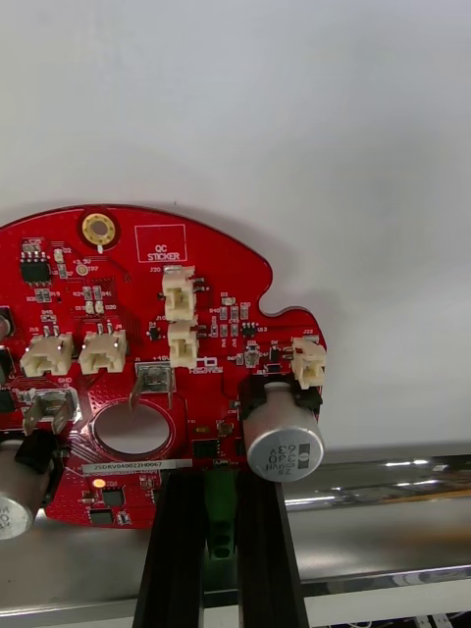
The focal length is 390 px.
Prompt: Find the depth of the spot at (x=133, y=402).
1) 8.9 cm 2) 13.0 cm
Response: 1

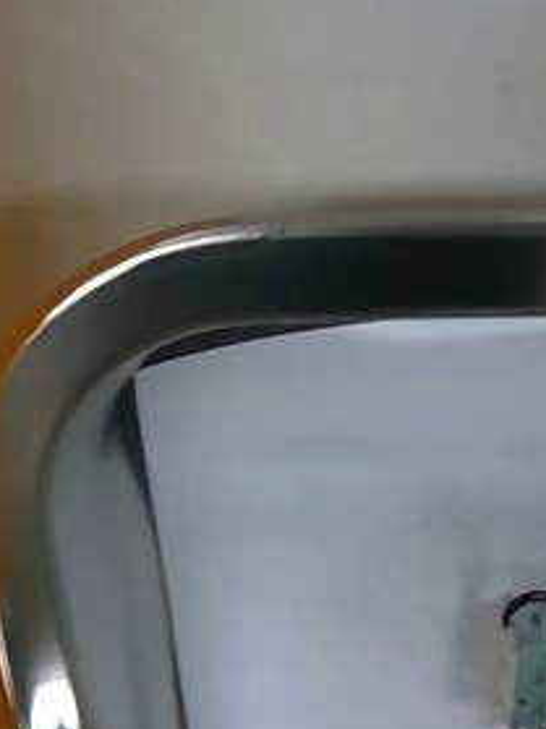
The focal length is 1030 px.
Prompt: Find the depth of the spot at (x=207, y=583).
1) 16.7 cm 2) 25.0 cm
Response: 1

